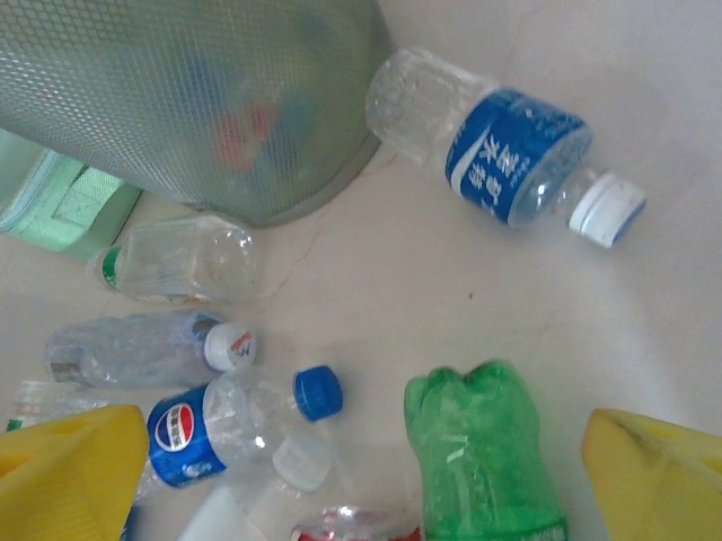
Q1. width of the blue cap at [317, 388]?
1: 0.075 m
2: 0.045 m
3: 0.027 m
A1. 3

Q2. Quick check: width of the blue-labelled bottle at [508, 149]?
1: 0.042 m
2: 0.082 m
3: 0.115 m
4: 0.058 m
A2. 4

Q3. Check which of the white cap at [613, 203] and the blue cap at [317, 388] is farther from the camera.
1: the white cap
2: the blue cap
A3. 2

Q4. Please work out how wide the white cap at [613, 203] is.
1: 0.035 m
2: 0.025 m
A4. 2

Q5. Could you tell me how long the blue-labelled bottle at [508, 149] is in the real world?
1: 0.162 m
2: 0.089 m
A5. 1

